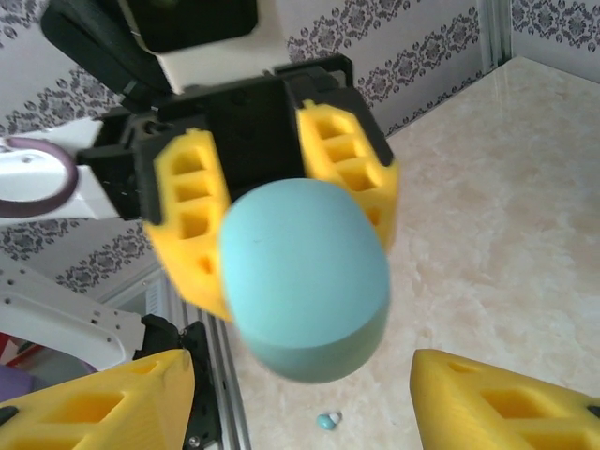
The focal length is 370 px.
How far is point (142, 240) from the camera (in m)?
0.76
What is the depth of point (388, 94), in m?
0.74
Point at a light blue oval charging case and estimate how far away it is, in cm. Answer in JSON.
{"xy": [305, 269], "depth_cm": 8.4}
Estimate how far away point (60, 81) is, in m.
0.53
